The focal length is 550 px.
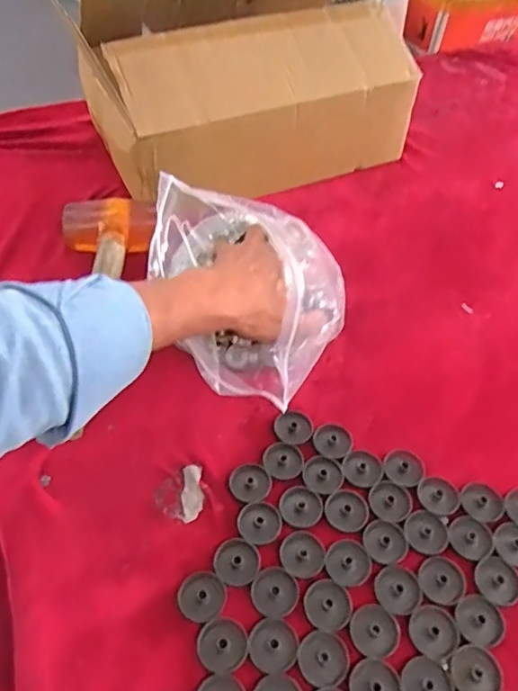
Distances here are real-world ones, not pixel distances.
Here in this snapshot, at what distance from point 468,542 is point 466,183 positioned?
1.678 feet

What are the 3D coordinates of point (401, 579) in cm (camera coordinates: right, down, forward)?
(10.4, 17.0, 40.3)

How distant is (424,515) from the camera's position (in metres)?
0.43

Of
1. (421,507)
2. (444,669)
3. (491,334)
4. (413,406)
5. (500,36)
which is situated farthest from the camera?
(500,36)

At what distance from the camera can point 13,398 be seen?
0.33 metres

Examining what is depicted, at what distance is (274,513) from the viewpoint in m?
0.43

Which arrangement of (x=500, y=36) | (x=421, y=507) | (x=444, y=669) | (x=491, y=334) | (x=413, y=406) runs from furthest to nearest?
(x=500, y=36)
(x=491, y=334)
(x=413, y=406)
(x=421, y=507)
(x=444, y=669)

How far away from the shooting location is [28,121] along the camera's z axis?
799mm

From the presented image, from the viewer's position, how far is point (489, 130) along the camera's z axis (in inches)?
32.81

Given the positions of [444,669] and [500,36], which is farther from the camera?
[500,36]

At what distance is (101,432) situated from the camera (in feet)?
1.56

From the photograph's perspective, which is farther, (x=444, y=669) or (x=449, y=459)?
(x=449, y=459)

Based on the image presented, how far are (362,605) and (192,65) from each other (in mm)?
579

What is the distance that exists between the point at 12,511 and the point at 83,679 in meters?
0.13

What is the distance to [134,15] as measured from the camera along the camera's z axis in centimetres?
66.5

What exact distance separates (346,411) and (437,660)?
8.00 inches

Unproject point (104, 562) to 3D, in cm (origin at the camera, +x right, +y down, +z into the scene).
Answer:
(-11.3, 15.9, 40.6)

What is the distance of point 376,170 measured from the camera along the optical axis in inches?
29.63

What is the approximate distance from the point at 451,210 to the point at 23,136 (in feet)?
1.95

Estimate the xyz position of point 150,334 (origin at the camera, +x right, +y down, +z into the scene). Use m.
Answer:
(-0.078, -0.008, 0.399)

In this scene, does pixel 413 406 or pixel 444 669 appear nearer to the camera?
pixel 444 669

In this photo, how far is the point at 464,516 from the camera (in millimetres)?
436

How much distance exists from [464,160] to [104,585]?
0.70 m
